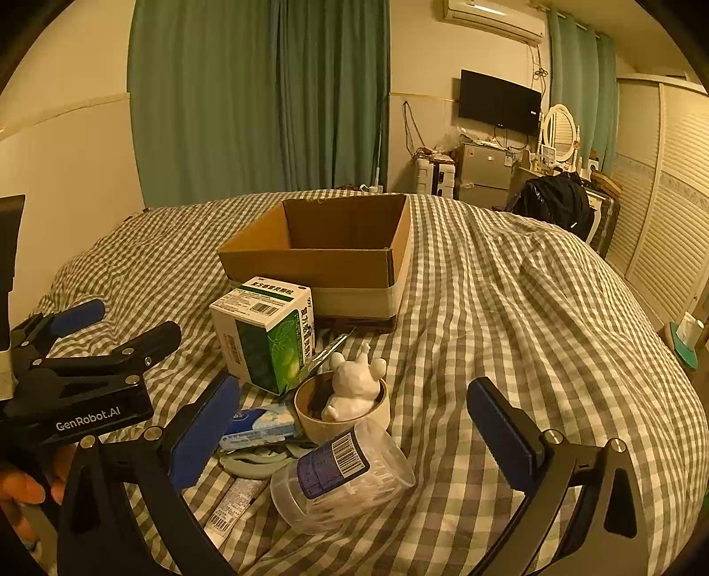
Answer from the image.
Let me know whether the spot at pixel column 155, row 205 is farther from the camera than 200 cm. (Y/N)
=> N
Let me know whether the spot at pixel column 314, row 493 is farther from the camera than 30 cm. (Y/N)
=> N
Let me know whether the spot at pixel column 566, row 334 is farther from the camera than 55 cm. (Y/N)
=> N
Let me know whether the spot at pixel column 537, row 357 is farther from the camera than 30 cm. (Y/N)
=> N
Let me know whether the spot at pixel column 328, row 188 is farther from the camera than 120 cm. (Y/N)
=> Y
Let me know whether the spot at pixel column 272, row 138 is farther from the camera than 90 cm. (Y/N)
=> Y
